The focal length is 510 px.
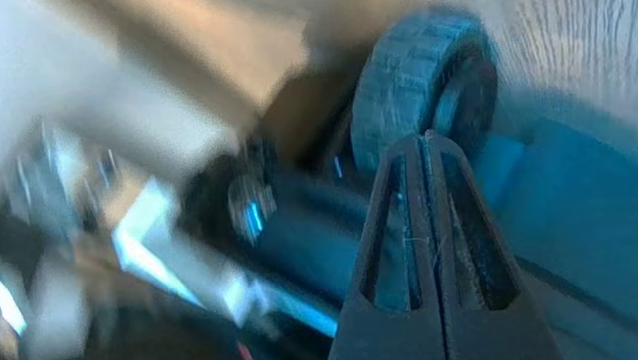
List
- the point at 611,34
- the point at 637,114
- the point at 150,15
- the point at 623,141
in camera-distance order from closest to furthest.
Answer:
the point at 611,34, the point at 637,114, the point at 623,141, the point at 150,15

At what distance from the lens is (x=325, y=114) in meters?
0.436

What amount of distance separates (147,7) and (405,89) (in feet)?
1.920

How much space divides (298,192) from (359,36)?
0.206m

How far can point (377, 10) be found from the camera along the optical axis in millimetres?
433

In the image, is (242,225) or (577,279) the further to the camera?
(242,225)

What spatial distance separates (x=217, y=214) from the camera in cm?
39.3

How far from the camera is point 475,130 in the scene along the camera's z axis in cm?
38.5

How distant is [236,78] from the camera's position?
905 mm

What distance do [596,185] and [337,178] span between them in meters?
0.193

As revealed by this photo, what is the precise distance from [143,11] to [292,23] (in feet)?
1.199

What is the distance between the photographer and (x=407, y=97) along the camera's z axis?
332 mm

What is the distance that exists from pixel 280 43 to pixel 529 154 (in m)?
0.365

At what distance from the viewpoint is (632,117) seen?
37.1 centimetres

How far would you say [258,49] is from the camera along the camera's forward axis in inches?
27.74

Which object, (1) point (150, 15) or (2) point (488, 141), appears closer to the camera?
(2) point (488, 141)

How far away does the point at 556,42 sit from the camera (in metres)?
0.340

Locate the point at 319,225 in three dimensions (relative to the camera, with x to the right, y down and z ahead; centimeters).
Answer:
(0.1, 3.1, 34.8)

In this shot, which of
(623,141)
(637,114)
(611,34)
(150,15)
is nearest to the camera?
(611,34)

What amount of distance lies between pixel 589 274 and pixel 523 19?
0.594 ft

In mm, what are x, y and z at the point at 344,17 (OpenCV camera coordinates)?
(26, -153, 479)

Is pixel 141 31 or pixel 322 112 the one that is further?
pixel 141 31

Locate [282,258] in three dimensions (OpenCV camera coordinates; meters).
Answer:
(-0.024, 0.053, 0.351)
